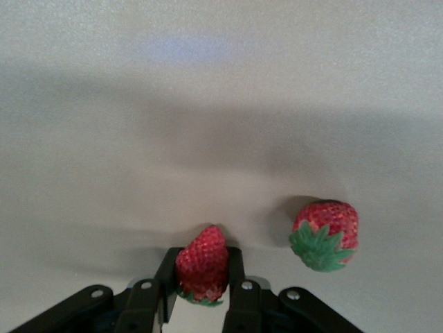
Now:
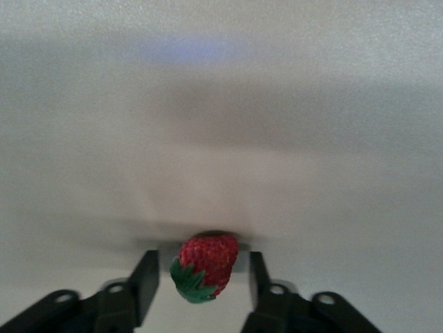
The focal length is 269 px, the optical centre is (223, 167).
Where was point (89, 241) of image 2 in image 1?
[195, 210]
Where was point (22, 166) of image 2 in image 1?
[140, 122]
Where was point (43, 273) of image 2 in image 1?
[136, 247]
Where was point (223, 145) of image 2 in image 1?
[357, 103]
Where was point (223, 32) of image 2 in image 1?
out of view
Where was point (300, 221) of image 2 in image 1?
[421, 190]
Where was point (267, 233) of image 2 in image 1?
[384, 203]
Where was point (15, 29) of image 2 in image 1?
out of view
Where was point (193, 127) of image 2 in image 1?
[330, 83]
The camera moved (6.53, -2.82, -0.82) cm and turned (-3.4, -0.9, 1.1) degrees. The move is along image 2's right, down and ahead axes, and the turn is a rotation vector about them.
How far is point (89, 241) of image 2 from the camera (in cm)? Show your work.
In image 1: (195, 210)
Lens distortion: small
With the camera's turn undone = (195, 210) rotated by (3.4, 0.9, -1.1) degrees = (200, 194)
Disparity in x = 200 - 89 = 111 px
Pixels from centre = 200 - 223 = -23 px
Depth = (focal length · move right - pixels from centre · move ahead) / disparity = (269 · 6.53 - (-23) · (-0.82)) / 111 = (1756.57 - 18.86) / 111 = 1737.71 / 111 = 15.7 cm
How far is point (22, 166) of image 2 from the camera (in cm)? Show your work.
In image 1: (140, 122)
Lens distortion: small
With the camera's turn undone = (140, 122) rotated by (3.4, 0.9, -1.1) degrees = (143, 107)
Disparity in x = 143 - 22 = 121 px
Pixels from centre = 143 - 223 = -80 px
Depth = (focal length · move right - pixels from centre · move ahead) / disparity = (269 · 6.53 - (-80) · (-0.82)) / 121 = (1756.57 - 65.6) / 121 = 1690.97 / 121 = 14.0 cm
